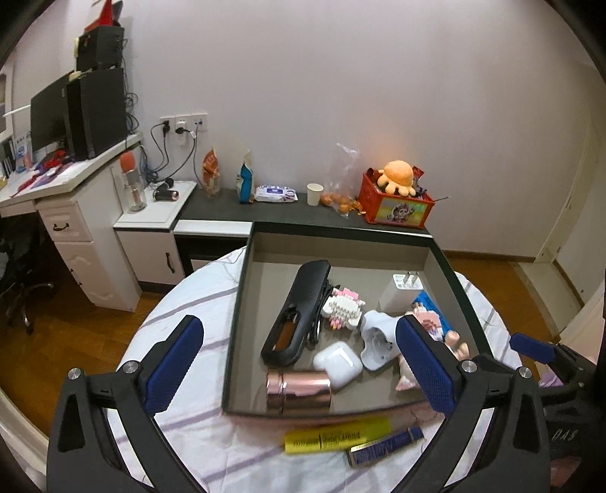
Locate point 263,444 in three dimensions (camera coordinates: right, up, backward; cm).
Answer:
(-3.1, -17.5, -15.5)

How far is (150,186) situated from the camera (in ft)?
3.310

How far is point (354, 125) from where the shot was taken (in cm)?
95.1

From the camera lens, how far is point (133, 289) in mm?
963

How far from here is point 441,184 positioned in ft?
3.791

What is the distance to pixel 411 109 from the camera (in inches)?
34.91

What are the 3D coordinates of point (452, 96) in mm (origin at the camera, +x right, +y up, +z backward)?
(804, 795, -809)

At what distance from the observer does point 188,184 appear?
105.1 cm

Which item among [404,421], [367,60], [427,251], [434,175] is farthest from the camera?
[434,175]

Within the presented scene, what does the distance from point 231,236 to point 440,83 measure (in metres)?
1.242

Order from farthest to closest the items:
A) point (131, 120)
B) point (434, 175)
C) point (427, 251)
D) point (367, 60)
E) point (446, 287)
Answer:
point (434, 175) → point (131, 120) → point (367, 60) → point (427, 251) → point (446, 287)

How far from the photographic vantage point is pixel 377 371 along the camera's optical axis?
0.219 m

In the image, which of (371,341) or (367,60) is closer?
(371,341)

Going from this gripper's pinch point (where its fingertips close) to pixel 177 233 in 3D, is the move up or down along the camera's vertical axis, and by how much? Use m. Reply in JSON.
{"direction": "up", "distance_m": 0.101}

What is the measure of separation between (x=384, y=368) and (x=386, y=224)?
91.8 cm

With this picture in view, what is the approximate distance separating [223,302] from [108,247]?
2.803ft

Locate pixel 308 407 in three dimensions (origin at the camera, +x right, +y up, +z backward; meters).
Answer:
(0.009, -0.125, -0.154)

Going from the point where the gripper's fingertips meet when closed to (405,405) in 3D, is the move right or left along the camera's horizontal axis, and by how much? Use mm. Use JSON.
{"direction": "right", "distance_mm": 89}

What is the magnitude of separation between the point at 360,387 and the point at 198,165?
1.141 meters

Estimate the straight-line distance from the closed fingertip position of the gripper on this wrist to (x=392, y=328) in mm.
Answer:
121

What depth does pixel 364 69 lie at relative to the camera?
2.527 ft

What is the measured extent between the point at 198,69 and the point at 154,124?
346 mm

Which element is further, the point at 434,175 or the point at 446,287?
the point at 434,175

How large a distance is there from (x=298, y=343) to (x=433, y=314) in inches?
6.94

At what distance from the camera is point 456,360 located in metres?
0.066

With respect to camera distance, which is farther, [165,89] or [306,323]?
[165,89]

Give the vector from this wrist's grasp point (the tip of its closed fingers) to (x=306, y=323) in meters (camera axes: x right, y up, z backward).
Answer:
(0.009, -0.040, -0.098)
